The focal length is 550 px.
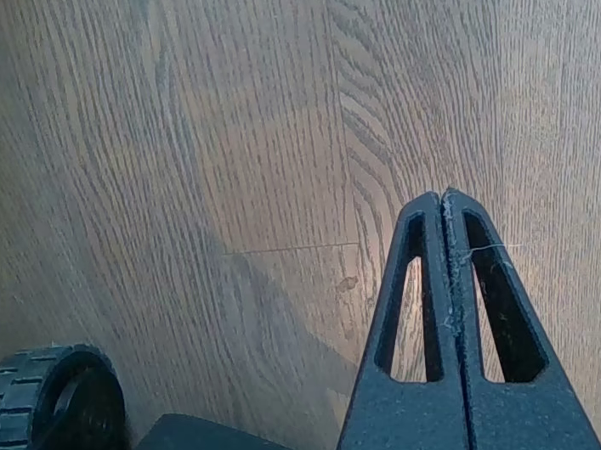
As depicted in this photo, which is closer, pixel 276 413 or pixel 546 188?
pixel 546 188

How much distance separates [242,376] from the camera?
0.550 m

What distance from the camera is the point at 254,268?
0.501 m

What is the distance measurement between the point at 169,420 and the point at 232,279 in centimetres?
14.6

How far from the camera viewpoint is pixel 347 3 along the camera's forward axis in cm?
40.0

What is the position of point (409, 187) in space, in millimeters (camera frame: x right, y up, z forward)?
(90, 31, 445)

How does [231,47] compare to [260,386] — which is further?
[260,386]

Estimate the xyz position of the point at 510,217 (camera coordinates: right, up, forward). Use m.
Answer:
(0.175, 0.006, 0.438)

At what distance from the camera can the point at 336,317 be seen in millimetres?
506

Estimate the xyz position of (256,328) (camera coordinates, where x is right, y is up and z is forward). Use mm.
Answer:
(-40, -97, 526)

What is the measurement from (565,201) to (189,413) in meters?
0.420

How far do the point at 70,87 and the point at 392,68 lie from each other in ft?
0.823

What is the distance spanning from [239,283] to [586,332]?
12.61 inches

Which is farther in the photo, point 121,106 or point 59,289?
point 59,289

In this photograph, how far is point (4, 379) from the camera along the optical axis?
47.9cm

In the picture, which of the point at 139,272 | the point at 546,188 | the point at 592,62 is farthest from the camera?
the point at 139,272

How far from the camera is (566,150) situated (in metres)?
0.407

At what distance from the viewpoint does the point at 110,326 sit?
55.2 cm

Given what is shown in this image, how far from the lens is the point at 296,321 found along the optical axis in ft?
1.690

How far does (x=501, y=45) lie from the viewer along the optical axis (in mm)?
389

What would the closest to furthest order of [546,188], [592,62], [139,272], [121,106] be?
[592,62] < [546,188] < [121,106] < [139,272]

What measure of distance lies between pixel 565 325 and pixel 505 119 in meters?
0.202

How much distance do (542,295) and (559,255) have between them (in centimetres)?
4.2
